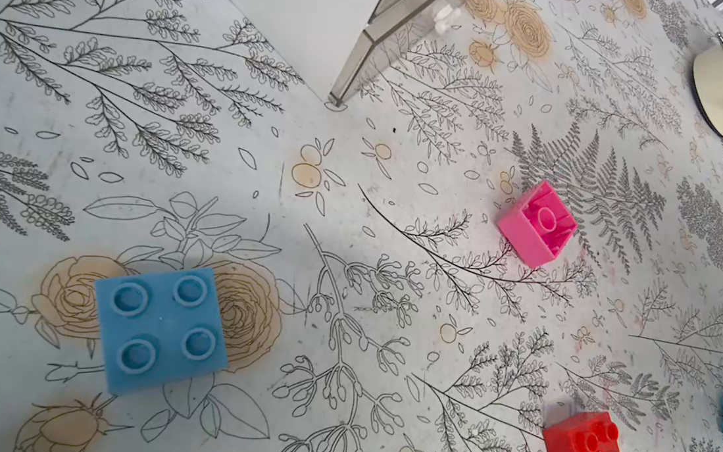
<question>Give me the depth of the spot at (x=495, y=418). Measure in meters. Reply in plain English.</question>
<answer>About 0.202 m from the camera.</answer>
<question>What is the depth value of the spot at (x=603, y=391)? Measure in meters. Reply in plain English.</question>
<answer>That's 0.234 m.</answer>
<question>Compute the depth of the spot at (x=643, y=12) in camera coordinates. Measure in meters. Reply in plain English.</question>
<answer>Depth: 0.392 m.</answer>
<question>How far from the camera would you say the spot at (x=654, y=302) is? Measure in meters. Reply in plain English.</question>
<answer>Maybe 0.275 m.</answer>
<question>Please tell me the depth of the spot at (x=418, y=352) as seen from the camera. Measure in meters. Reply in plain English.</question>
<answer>Around 0.198 m.</answer>
